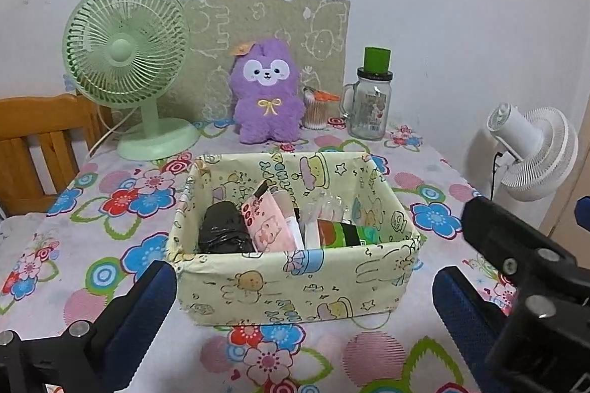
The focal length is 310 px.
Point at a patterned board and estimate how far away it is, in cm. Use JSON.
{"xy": [315, 26], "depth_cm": 62.7}
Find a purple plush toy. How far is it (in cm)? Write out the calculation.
Position in the image: (267, 94)
Opposite edges: (233, 95), (298, 87)
Size in pixels = sqrt((298 - 233)**2 + (95 - 87)**2) = 65 px
Real size ~ 12.9 cm
Depth = focal length * real size / size in pixels = 310 * 12.9 / 65 = 61.5 cm
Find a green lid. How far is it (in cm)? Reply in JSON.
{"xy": [377, 60], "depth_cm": 55.4}
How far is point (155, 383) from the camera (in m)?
0.19
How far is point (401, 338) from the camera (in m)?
0.25
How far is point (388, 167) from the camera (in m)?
0.53
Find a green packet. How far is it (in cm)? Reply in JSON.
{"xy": [350, 234], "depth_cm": 27.9}
